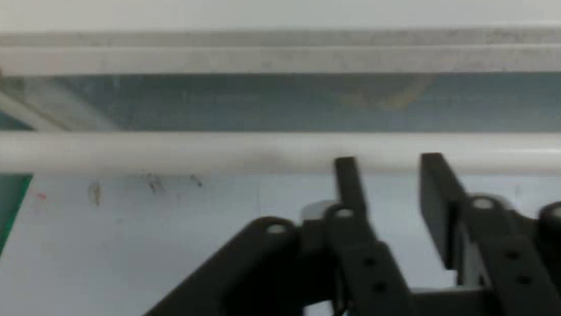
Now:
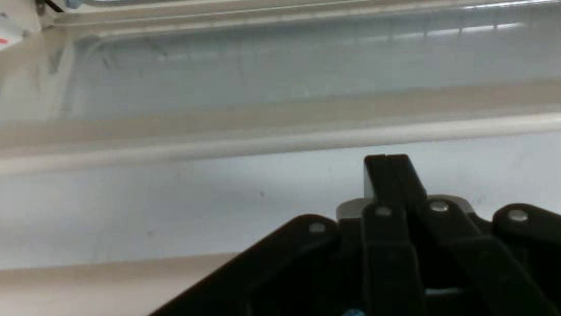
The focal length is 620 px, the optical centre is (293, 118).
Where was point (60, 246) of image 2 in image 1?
out of view
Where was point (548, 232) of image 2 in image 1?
on the gripper
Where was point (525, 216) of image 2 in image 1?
on the gripper
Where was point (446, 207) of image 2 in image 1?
on the gripper
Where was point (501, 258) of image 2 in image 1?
on the gripper
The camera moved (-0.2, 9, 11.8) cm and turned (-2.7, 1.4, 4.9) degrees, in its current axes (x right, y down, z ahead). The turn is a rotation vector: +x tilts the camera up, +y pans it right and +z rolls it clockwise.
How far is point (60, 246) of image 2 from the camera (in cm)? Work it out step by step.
Same point in image 1: out of view, so can't triangulate
Estimated depth ~ 43.4 cm
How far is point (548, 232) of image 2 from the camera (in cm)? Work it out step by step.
Same point in image 1: it moves with the camera, so can't triangulate
Estimated depth ~ 13.8 cm
